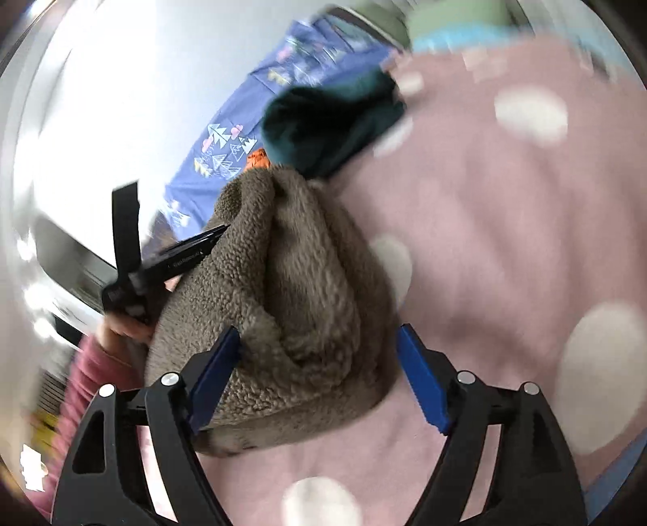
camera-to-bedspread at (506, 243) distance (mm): 111
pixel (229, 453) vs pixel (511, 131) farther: pixel (229, 453)
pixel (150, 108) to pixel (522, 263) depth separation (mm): 892
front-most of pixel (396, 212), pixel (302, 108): pixel (396, 212)
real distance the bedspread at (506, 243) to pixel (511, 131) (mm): 97
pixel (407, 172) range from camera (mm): 210
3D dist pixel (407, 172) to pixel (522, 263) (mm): 142
